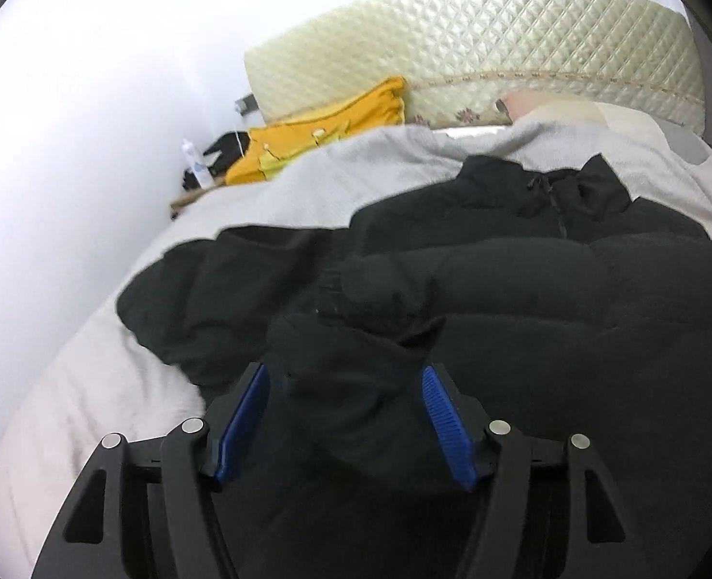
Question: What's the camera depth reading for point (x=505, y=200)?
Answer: around 10.1 in

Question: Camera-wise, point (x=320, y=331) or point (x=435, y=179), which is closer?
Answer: point (x=320, y=331)

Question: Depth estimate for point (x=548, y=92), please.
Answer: around 21.1 in

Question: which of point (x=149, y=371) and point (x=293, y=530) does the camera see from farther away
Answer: point (x=149, y=371)

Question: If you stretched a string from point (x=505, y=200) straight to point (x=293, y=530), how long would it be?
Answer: around 12.2 in

